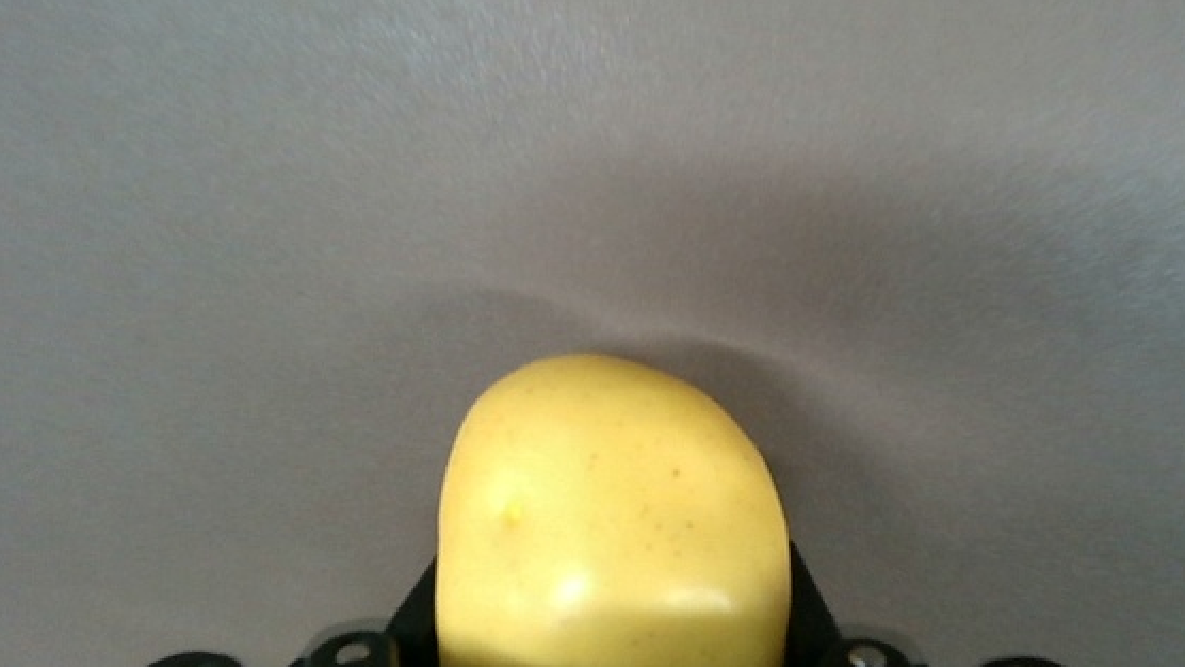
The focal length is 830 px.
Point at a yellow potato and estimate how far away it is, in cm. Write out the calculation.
Position in the image: (614, 533)
Opposite edges: (437, 580), (787, 580)
Apparent span = 787 - 437 = 350 px
Physical span ~ 5.0 cm
Distance from the camera = focal length * physical span / apparent span = 830 * 5.0 / 350 = 11.9 cm
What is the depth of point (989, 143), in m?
0.14
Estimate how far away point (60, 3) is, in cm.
15.7
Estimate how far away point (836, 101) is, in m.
0.15
